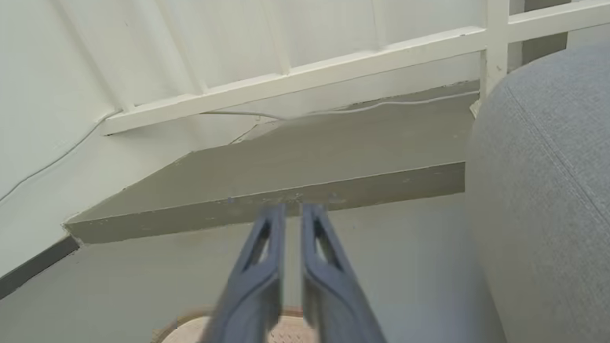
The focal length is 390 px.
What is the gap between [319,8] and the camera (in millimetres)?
949

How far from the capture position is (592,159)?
28.9cm

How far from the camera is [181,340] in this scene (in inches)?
19.57

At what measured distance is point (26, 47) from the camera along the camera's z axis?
2.462 feet

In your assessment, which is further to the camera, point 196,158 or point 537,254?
point 196,158

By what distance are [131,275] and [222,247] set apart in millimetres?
213

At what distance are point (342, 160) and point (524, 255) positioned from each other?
0.521 m

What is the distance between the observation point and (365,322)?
2.72 inches

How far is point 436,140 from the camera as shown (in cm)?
79.8

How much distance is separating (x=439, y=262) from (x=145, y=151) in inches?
29.66

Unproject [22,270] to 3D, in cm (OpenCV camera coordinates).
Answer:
(-68.7, 24.1, 86.7)

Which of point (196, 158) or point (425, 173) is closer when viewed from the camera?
point (425, 173)

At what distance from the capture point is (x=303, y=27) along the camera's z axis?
97.6cm

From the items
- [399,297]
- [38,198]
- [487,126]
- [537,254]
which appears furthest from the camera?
[38,198]

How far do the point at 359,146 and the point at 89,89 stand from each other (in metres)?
0.631

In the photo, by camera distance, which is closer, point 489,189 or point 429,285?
point 489,189

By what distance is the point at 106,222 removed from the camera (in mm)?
894

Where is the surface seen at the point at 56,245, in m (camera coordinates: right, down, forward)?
(-0.619, 0.185, 0.905)

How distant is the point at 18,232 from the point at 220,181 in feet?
1.621

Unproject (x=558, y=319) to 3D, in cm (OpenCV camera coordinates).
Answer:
(17.5, 10.2, 26.9)

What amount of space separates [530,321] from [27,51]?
0.952 meters

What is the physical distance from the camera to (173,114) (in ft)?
2.837

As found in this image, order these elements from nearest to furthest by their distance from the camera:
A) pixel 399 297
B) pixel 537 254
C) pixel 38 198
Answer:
pixel 537 254
pixel 399 297
pixel 38 198
